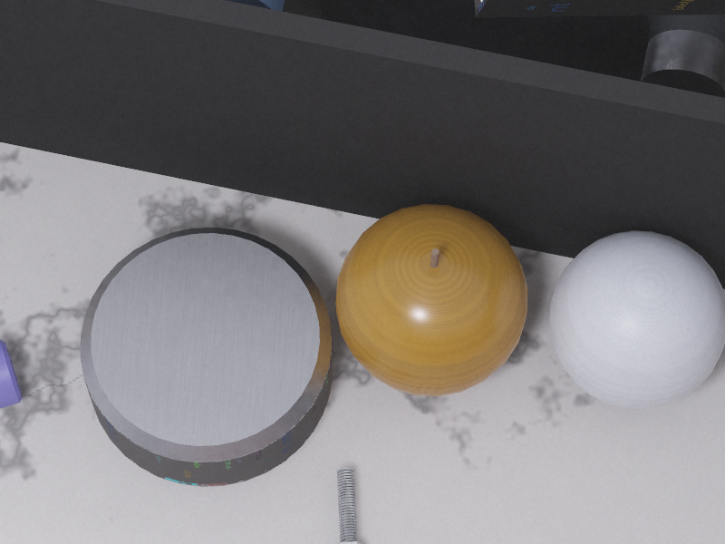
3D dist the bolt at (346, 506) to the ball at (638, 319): 11.8 centimetres
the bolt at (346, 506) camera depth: 73.9 centimetres
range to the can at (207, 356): 73.1 centimetres
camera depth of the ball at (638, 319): 71.2 centimetres
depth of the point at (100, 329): 73.5 centimetres
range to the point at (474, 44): 81.5 centimetres
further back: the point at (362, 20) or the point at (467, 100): The point at (362, 20)
